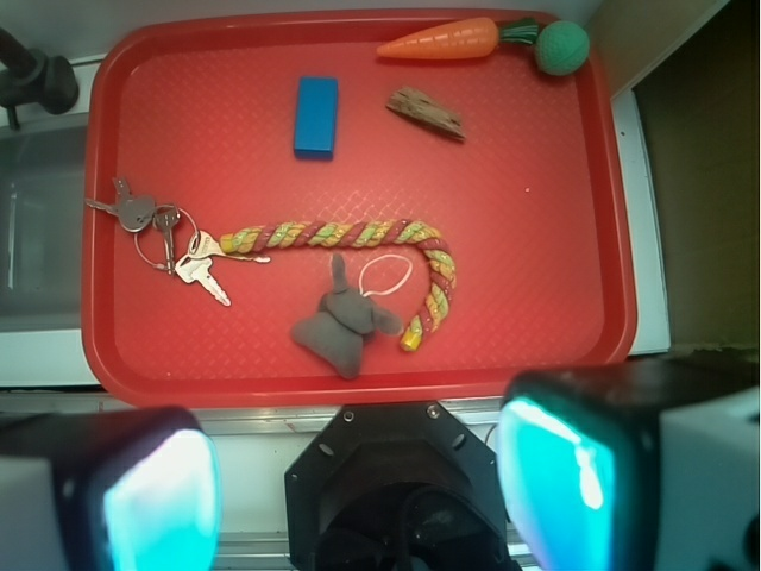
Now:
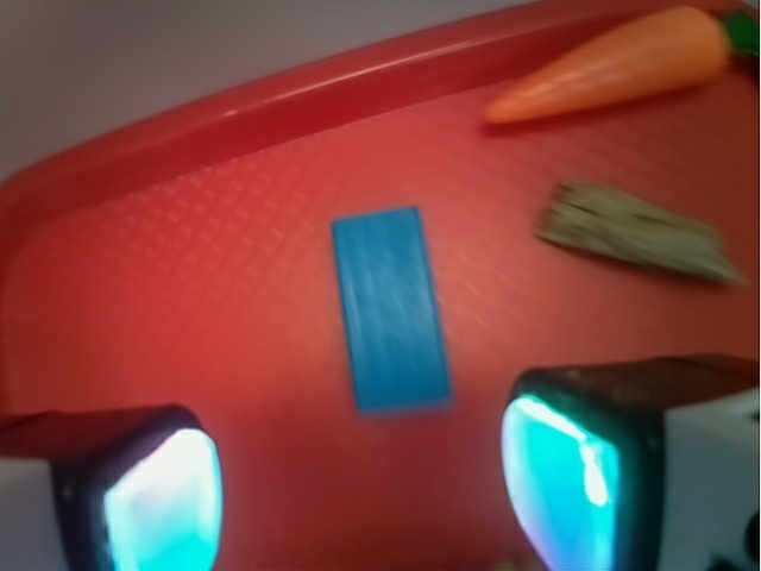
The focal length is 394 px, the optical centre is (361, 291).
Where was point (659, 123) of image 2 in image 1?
[454, 73]
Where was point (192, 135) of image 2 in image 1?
[246, 29]
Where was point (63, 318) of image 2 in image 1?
[160, 99]
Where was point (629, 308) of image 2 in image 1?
[417, 143]
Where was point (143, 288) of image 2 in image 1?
[205, 93]
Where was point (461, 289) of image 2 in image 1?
[349, 121]
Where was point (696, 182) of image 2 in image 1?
[462, 100]
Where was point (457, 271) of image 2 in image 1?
[349, 113]
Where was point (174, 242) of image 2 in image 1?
[225, 76]
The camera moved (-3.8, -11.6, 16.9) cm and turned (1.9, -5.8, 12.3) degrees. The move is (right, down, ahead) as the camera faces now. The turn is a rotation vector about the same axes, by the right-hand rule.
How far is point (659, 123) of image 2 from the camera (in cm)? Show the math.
Match in image 1: (454, 73)
Lens distortion: too large to triangulate
Estimated depth ≈ 12.6 cm
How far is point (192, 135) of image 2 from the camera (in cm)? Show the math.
Match in image 1: (246, 29)
Lens distortion: too large to triangulate
Estimated depth ≈ 13.8 cm
